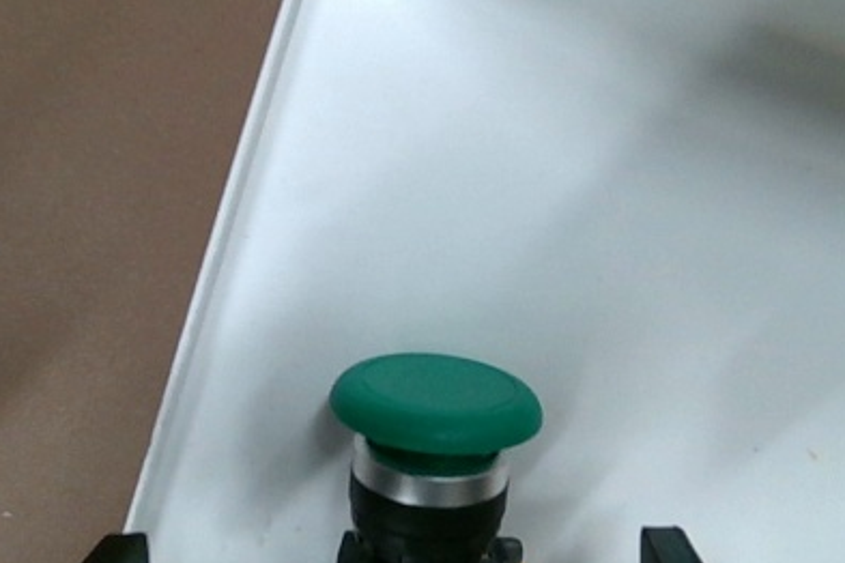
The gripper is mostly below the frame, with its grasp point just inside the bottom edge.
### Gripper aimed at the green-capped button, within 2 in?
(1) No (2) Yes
(2) Yes

